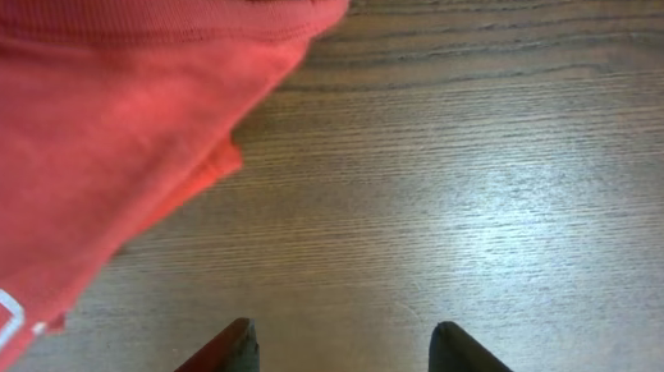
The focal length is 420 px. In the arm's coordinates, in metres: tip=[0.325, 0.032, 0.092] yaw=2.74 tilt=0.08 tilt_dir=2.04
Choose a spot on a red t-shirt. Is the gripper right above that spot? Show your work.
Red t-shirt: at (111, 58)
Spot straight below the gripper: (330, 161)
Gap right in the image ≈ -0.083 m
Gap up in the image ≈ 0.046 m
Image right, in the arm's axes = (cos(yaw), sin(yaw)) = (cos(2.74), sin(2.74)) = (-0.920, 0.391)
Image up, in the arm's axes = (-sin(yaw), cos(yaw)) = (-0.391, -0.920)
Move = gap right × image right + gap up × image up = -0.083 × (-0.920, 0.391) + 0.046 × (-0.391, -0.920) = (0.058, -0.075) m
Goal = tip + move = (0.325, 0.032) + (0.058, -0.075) = (0.383, -0.043) m
Distance to move = √(0.058² + (-0.075)²) = 0.095 m
Lined up (within 0.02 m)? 0.095 ≥ 0.02, so no
